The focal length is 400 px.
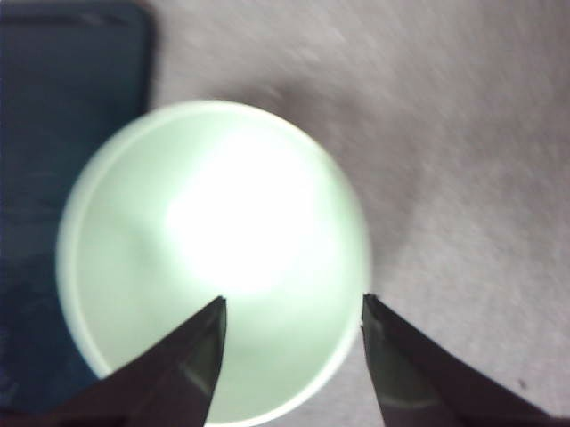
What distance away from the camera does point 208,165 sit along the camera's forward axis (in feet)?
0.70

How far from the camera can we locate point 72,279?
18.7cm

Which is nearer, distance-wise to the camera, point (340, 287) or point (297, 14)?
point (340, 287)

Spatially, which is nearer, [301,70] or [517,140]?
[517,140]

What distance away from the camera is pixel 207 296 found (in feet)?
0.76

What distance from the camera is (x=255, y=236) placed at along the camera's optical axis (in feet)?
0.73

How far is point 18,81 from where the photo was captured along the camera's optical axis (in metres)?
0.26

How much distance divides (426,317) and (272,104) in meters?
0.14

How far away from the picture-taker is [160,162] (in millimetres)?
198

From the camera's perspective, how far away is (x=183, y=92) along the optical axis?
234 mm

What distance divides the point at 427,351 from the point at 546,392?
0.14 meters

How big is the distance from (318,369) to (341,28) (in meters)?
0.17

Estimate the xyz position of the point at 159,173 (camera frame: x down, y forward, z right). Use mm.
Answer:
(-20, 204, -67)

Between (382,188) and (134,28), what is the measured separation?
16.8cm

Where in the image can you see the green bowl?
(214, 258)

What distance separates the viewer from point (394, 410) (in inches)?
3.78

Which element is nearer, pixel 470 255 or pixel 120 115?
pixel 470 255

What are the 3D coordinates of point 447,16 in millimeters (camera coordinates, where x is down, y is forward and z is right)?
(-98, 202, 77)
